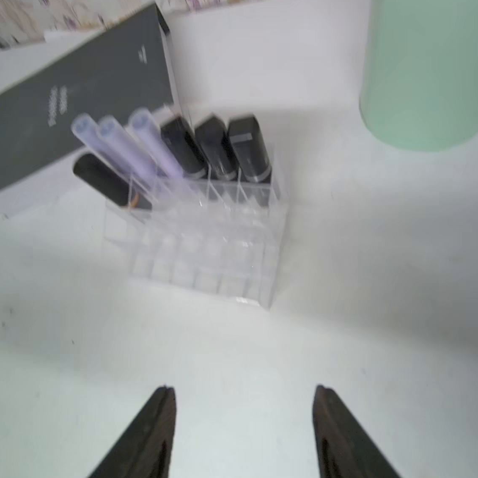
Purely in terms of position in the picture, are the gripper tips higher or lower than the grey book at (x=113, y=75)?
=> Lower.
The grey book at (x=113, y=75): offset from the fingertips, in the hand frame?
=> 14.6 cm left; 10.0 cm up; 30.4 cm forward.
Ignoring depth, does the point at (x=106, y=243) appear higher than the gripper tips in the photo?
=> Yes.
